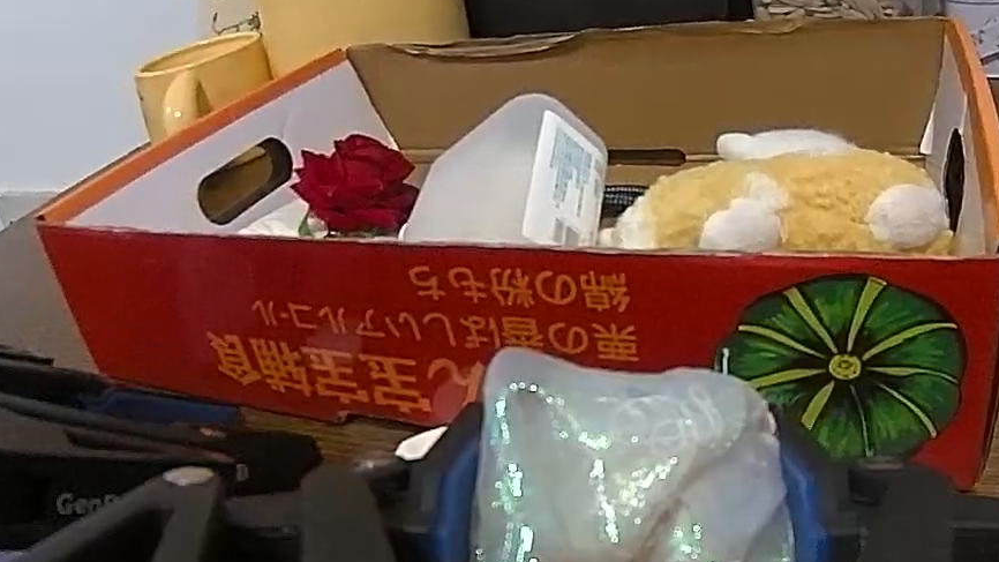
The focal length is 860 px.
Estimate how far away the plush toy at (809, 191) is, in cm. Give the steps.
Actual span ≈ 8.5 cm
Endpoints: (649, 188), (940, 194)
Span in pixels = sqrt((940 - 649)^2 + (194 - 188)^2) = 291 px
Distance from the camera = focal length * actual span / span in pixels = 860 * 8.5 / 291 = 25.1 cm
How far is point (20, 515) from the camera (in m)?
0.122
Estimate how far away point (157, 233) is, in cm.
24.3
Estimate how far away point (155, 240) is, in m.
0.245
